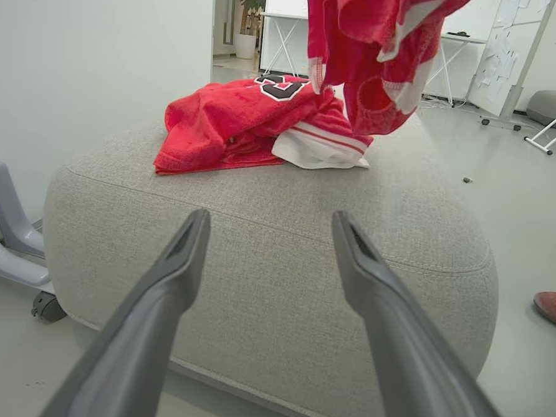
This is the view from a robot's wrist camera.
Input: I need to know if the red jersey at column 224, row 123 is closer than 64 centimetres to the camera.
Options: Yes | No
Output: Yes
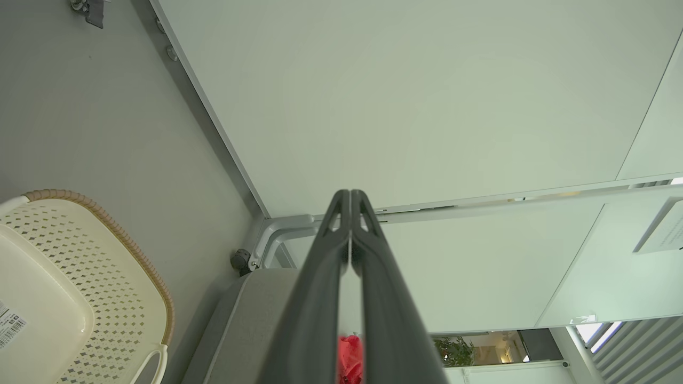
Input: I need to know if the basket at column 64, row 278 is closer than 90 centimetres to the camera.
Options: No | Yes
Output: Yes
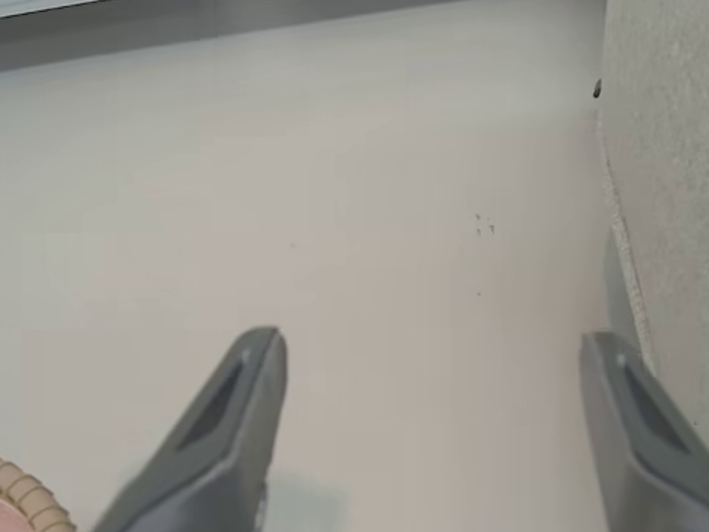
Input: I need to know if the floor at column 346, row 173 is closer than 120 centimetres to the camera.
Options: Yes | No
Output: Yes
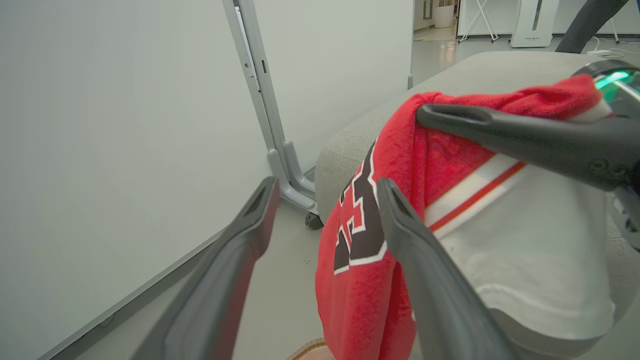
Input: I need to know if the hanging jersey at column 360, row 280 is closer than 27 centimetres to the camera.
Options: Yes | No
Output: Yes
